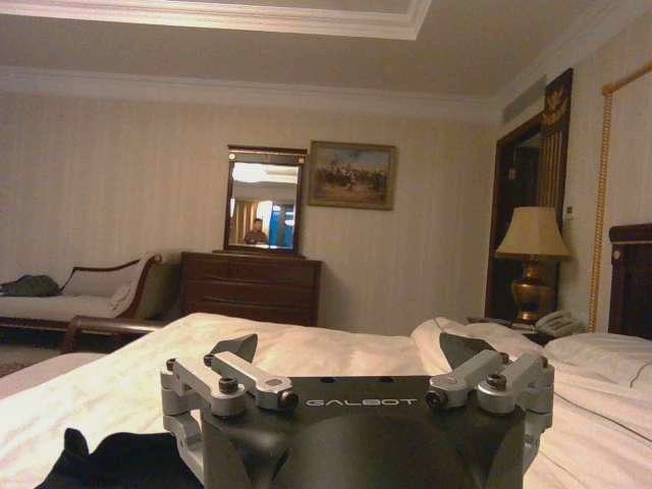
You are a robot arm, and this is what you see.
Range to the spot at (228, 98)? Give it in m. 3.67
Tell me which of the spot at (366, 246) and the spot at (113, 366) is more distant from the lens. spot at (366, 246)
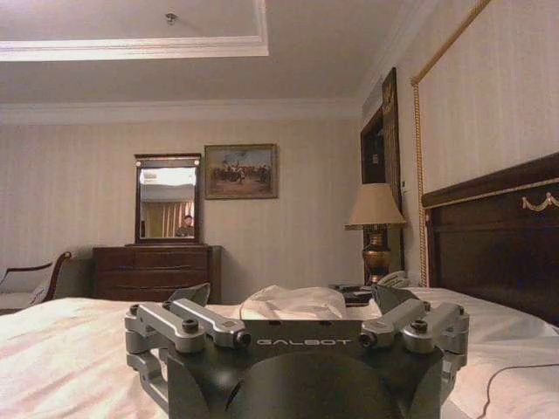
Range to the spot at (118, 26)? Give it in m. 2.57
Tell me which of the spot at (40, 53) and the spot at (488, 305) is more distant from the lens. spot at (40, 53)
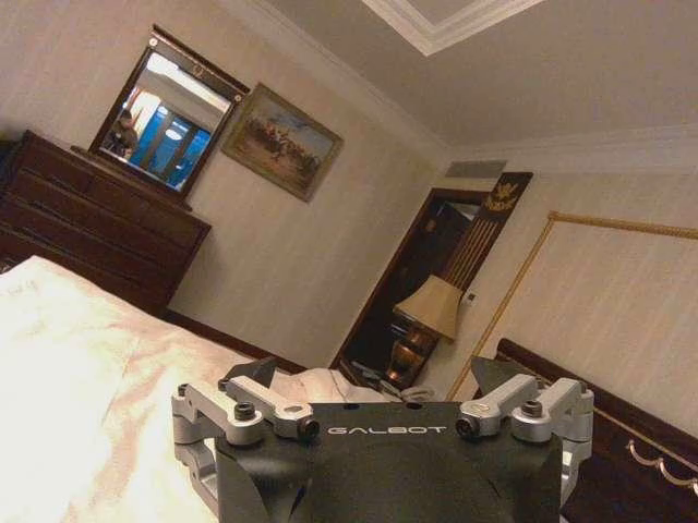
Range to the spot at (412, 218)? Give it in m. 3.86
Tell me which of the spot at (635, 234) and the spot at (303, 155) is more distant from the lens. spot at (303, 155)
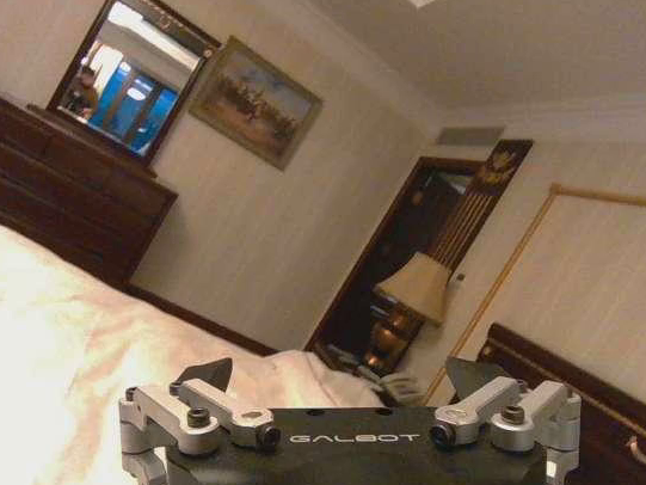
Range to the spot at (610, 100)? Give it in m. 2.43
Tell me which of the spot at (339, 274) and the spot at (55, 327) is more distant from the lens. spot at (339, 274)
